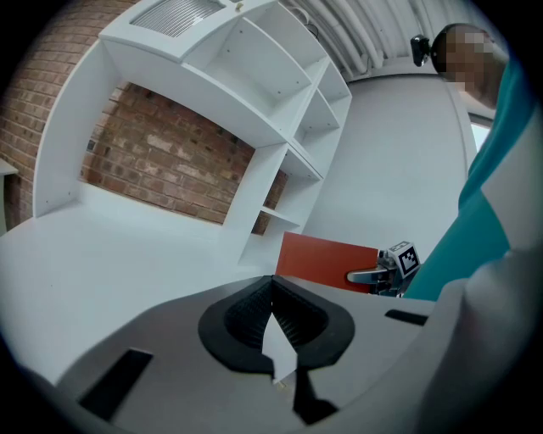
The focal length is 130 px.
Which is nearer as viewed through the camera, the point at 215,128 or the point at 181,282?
the point at 181,282

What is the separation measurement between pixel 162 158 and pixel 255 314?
664mm

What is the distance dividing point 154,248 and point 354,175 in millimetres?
1168

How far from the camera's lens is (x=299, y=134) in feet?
2.38

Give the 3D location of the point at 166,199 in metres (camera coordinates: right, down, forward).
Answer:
(-0.480, -0.074, 0.496)

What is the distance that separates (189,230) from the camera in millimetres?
523

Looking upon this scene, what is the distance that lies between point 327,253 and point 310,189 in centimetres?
40.7

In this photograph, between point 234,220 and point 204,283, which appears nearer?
point 204,283

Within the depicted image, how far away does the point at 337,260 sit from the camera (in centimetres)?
28.4

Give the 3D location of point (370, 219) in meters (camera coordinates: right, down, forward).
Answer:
(0.615, 0.027, 0.676)

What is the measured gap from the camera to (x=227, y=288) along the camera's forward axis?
7.9cm

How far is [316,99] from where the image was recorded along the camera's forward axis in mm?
463

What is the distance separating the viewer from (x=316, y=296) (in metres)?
0.07

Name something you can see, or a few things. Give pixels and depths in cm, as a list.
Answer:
- book [322, 258]: 29.3 cm

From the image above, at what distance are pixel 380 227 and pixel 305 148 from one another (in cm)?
66.2

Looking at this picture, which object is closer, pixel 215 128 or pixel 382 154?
pixel 215 128

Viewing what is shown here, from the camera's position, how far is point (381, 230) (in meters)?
0.62

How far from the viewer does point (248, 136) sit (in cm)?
48.9
